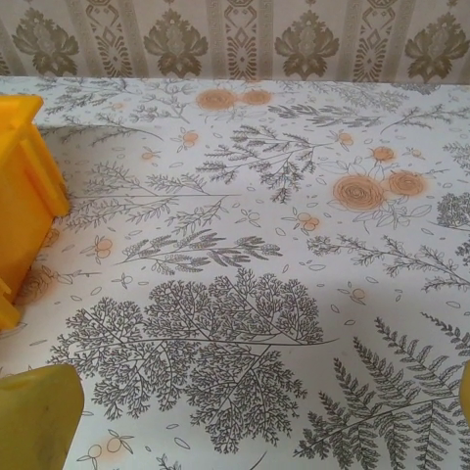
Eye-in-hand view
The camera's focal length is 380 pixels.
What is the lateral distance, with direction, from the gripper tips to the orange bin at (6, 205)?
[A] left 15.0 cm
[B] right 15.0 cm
A
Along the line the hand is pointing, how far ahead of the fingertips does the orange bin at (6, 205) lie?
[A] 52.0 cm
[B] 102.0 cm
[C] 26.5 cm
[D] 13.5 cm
D
